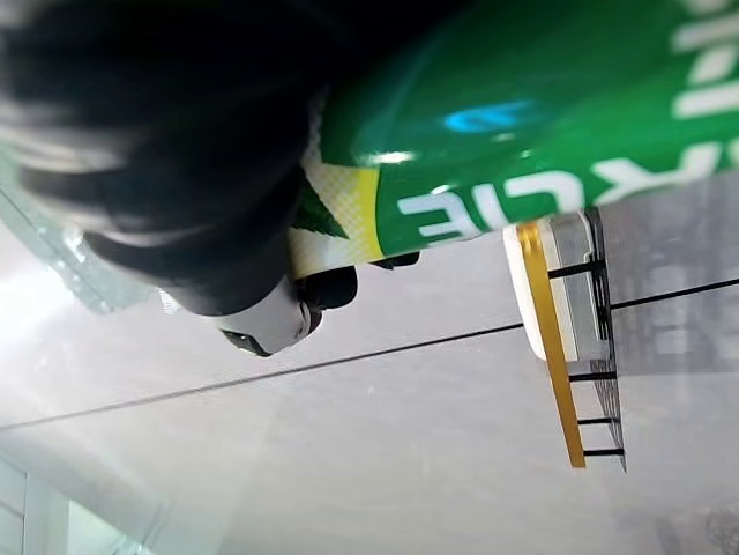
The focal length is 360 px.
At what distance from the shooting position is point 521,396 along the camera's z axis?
0.440 metres

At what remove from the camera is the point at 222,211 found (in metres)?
0.067

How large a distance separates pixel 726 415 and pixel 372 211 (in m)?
0.553

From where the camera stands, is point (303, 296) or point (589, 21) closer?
point (589, 21)

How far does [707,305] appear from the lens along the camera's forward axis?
0.341 metres

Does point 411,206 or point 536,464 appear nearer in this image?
point 411,206

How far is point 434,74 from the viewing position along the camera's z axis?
6.1 cm

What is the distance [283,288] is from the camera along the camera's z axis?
0.092m

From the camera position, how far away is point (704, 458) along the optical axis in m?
0.447

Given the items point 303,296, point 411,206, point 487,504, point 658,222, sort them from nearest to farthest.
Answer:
1. point 411,206
2. point 303,296
3. point 658,222
4. point 487,504

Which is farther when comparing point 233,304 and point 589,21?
point 233,304

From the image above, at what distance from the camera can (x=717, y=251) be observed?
315 mm

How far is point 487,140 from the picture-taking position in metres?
0.061

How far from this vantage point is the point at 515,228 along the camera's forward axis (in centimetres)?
22.9

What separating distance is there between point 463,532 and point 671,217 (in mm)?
609

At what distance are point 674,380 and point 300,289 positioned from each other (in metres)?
0.475

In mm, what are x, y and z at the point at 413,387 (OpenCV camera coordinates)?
(79, 119, 466)

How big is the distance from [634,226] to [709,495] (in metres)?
0.439

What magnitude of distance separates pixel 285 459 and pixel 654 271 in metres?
0.580

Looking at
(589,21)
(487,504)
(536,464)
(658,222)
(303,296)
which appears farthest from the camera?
(487,504)

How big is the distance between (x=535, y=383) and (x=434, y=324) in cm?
14.2

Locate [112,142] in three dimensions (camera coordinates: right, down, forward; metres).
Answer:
(-0.036, -0.023, 0.055)

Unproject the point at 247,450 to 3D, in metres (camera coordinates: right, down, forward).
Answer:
(-0.183, 0.274, 0.642)
